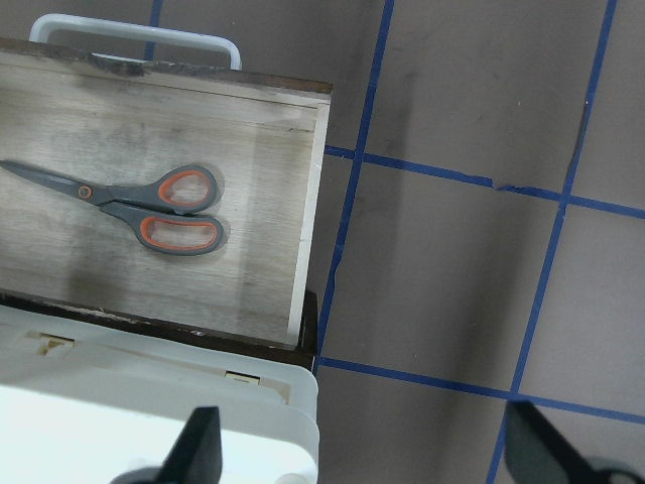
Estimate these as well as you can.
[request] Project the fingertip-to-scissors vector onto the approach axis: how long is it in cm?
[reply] 25
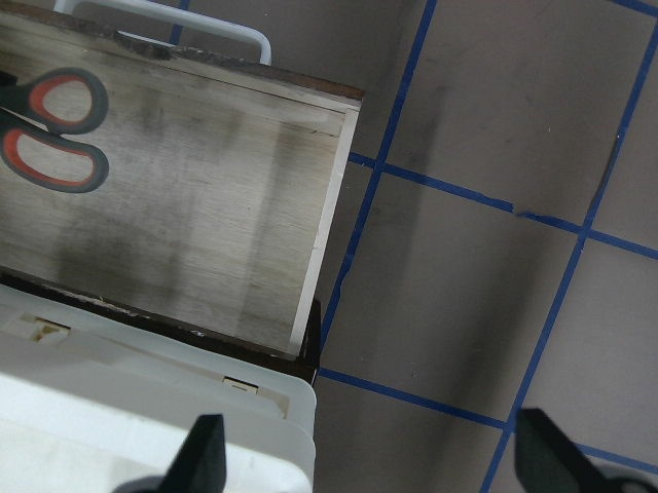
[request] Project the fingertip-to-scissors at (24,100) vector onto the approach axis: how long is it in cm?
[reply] 25
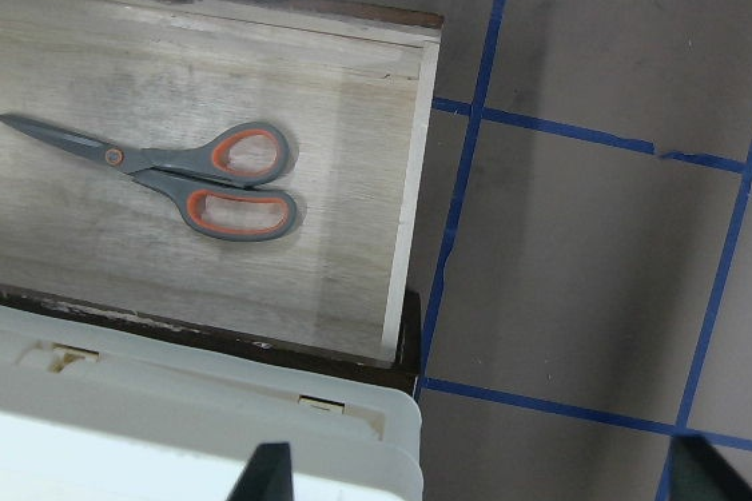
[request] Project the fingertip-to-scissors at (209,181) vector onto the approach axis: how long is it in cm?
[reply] 26
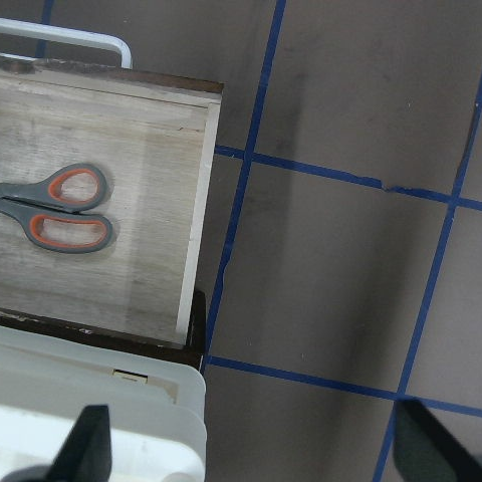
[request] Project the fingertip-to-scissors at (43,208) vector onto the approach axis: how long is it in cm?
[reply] 25
